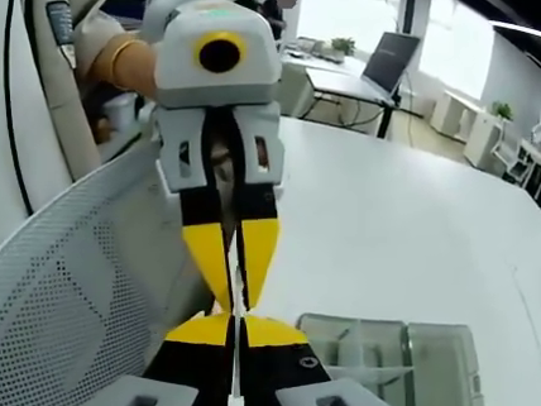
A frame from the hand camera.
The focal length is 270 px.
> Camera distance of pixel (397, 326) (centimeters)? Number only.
23
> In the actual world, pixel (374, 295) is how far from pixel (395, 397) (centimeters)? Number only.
14
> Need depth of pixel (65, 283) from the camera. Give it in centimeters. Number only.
14
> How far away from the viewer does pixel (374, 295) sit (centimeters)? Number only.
31
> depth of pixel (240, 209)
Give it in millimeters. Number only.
142
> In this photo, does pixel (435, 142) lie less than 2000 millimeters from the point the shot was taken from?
No.
